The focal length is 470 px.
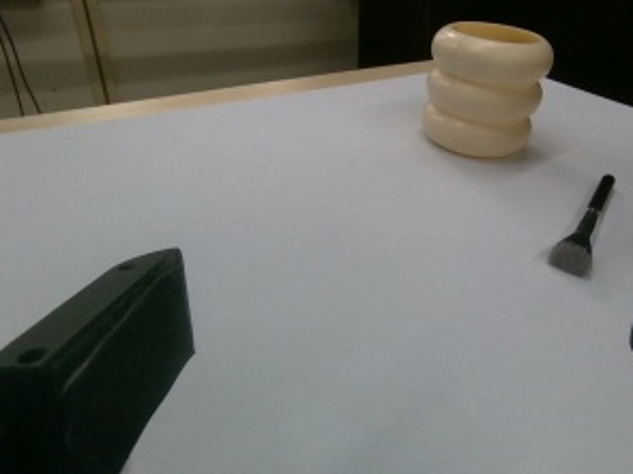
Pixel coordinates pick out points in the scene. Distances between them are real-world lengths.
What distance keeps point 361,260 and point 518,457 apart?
135 mm

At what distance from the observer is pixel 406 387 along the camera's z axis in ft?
0.673

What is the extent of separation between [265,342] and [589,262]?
0.196 metres

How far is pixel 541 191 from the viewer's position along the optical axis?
0.357 metres

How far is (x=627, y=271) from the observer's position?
27.6 centimetres

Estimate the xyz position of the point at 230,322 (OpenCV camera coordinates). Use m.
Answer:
(-0.042, 0.042, 0.235)

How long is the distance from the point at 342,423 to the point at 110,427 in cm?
13.7

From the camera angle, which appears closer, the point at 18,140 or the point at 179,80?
the point at 18,140

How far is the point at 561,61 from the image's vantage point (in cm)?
101.6

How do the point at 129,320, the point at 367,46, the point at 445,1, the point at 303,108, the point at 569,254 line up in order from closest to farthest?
the point at 129,320, the point at 569,254, the point at 303,108, the point at 445,1, the point at 367,46

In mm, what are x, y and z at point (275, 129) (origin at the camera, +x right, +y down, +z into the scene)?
(-36, -99, 434)

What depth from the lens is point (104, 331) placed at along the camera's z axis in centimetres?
6.8

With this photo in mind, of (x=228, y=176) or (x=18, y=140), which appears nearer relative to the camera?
(x=228, y=176)

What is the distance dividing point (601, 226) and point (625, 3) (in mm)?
808

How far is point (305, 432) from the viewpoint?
18.8 centimetres

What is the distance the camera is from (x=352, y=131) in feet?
1.432

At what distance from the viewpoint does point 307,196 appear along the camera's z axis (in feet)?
1.110

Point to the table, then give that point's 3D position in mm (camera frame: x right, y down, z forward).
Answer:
(584,228), at (180, -6, 295)
